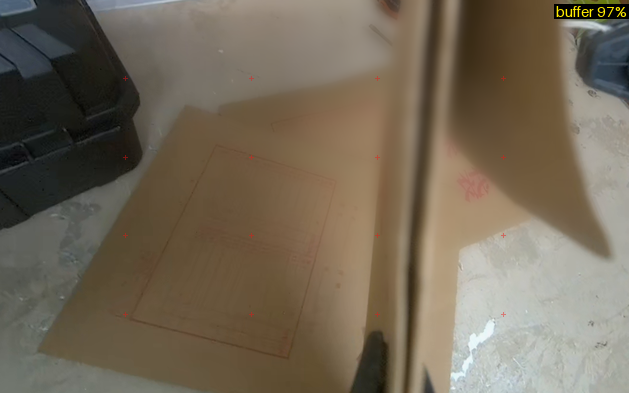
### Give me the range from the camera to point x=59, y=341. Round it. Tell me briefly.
Approximately 15 in.

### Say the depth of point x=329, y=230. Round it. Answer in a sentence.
I'd say 17 in.

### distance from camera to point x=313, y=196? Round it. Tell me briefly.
17 in.

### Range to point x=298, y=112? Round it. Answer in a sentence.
It's about 19 in away.

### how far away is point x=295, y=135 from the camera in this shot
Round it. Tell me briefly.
Depth: 19 in.

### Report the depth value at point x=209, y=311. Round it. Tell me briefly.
Maybe 15 in.

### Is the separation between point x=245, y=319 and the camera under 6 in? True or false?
false

